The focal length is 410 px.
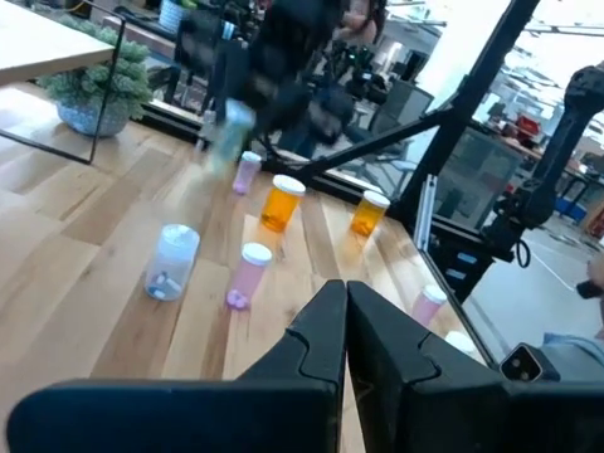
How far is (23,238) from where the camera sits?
14.42 inches

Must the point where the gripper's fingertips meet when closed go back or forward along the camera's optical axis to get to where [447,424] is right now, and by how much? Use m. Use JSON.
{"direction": "back", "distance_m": 0.064}

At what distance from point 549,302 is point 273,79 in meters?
3.151

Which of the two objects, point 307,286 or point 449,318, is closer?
point 307,286

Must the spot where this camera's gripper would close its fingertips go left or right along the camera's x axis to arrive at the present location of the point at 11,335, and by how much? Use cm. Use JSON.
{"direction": "left", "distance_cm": 21.4}

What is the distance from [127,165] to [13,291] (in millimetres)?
286

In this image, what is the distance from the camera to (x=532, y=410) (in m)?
0.034

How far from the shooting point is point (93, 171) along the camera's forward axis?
1.689ft

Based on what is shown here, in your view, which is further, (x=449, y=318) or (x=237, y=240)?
(x=449, y=318)

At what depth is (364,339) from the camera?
8.1cm

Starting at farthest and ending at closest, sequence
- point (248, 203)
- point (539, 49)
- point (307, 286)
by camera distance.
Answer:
point (539, 49), point (248, 203), point (307, 286)

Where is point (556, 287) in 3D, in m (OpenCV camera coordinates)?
(2.080, 0.498, 3.231)

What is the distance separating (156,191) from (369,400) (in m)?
0.506

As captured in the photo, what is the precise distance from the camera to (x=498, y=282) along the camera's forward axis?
9.283ft

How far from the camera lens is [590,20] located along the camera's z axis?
334.0cm

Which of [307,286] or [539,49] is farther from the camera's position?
[539,49]

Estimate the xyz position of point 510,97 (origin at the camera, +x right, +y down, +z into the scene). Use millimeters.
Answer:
(1770, -1096, 3395)

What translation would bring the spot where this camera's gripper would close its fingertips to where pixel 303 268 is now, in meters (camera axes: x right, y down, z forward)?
(-0.011, 0.033, 0.407)

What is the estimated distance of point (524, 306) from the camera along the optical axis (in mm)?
2628

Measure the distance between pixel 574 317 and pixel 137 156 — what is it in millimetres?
3215

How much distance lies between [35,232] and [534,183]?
2.723 ft

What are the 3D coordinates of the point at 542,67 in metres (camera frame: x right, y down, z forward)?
(2.164, -1.430, 3.571)

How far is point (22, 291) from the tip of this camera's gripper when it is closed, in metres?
0.311

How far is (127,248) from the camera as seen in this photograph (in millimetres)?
412

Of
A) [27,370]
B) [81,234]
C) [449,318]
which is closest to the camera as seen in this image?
[27,370]

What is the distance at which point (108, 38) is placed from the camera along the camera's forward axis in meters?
0.534

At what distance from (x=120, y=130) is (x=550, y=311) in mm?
3017
